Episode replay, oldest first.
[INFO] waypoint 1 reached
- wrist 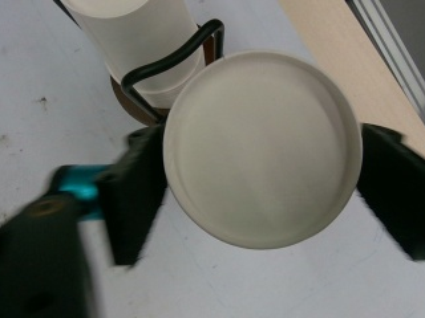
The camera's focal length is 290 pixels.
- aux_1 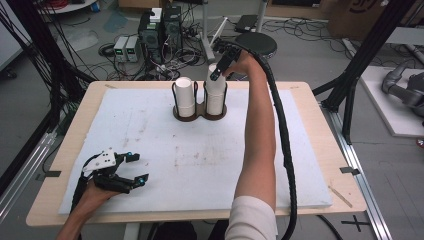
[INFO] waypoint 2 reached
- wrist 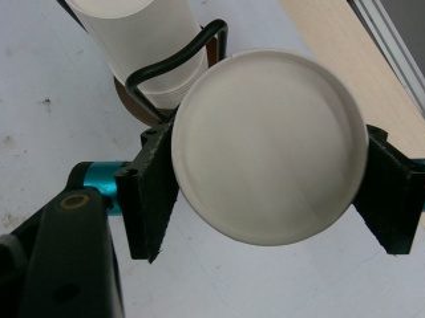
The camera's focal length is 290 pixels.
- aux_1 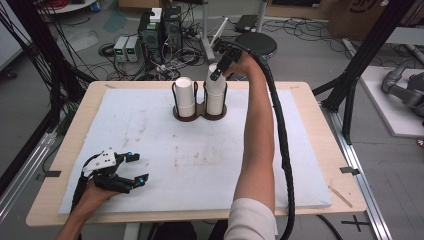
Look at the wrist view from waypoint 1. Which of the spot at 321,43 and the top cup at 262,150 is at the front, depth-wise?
Pretty sure it's the top cup at 262,150.
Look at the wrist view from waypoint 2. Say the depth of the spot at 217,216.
That's 94 mm.
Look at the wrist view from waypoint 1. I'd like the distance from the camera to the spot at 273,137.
Approximately 93 mm.
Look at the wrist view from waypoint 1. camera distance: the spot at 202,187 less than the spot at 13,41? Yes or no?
Yes.
